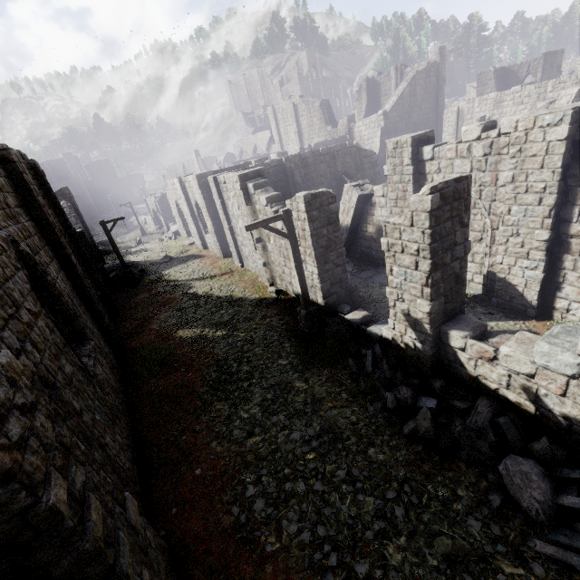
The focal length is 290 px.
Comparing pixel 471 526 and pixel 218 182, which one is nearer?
pixel 471 526

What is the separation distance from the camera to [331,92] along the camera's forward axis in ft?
231

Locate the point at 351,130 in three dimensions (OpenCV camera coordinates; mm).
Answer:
(6908, -17961, 32750)

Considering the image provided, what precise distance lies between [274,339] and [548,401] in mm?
7976

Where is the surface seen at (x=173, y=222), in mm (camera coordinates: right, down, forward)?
(-14845, -8607, 36969)

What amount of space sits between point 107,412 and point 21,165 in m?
8.72

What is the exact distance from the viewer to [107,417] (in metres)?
6.55

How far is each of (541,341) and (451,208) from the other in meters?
2.89

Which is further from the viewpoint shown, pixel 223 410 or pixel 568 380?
pixel 223 410

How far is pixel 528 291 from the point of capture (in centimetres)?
932

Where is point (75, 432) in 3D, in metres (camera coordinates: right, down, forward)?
(-3.56, 2.37, 4.81)

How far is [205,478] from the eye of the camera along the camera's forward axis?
663cm

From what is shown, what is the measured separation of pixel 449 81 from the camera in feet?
208

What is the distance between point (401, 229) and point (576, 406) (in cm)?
438

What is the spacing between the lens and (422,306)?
6.63m

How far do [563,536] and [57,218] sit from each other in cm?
1934

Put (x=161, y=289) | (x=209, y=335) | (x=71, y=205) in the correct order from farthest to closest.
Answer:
(x=71, y=205) > (x=161, y=289) > (x=209, y=335)

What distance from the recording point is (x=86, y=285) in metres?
10.8

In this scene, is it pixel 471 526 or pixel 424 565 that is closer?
pixel 424 565

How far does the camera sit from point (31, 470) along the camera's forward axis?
9.33 ft

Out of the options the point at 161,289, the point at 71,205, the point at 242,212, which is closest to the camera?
the point at 242,212

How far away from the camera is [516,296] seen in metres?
9.73

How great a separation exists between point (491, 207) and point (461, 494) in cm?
854
